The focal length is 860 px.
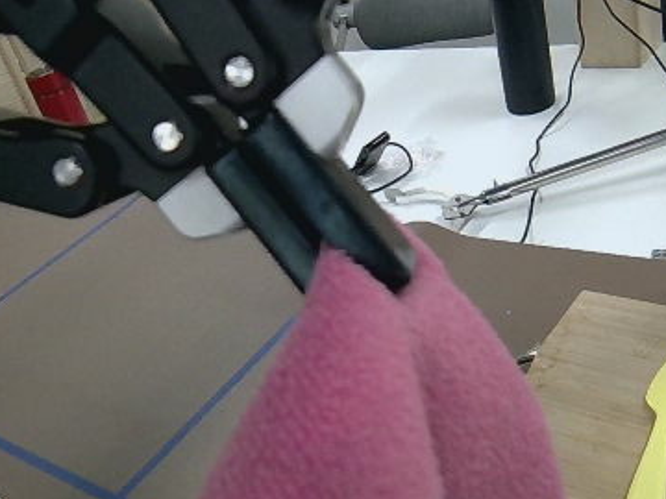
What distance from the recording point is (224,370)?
0.76 meters

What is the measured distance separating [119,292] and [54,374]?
0.14m

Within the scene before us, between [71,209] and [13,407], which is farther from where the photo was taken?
[13,407]

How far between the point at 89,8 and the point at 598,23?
1258 mm

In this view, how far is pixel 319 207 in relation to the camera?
157mm

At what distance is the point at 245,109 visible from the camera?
0.15 meters

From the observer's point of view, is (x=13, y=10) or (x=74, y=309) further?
(x=74, y=309)

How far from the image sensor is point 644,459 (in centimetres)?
53.0

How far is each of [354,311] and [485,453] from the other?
0.04 m

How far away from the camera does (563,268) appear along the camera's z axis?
75.2cm

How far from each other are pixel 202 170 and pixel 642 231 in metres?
0.87

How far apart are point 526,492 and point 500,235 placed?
887 mm

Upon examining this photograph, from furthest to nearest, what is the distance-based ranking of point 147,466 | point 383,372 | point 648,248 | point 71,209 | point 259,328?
1. point 648,248
2. point 259,328
3. point 147,466
4. point 71,209
5. point 383,372

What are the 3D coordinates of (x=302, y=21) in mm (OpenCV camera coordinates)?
(-5, -37, 143)

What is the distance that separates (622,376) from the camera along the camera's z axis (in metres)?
0.60

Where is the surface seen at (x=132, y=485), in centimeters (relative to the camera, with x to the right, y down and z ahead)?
(-16.0, 18.8, 66.7)

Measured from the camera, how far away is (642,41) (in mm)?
1279

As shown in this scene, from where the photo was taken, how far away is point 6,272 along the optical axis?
3.485 ft

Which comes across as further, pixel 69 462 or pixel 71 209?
pixel 69 462

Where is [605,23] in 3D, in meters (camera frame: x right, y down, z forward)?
(0.398, -0.330, 1.287)

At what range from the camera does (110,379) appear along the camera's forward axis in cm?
80.1

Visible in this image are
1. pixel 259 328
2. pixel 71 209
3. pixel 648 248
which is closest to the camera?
pixel 71 209

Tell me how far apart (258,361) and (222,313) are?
0.10 meters
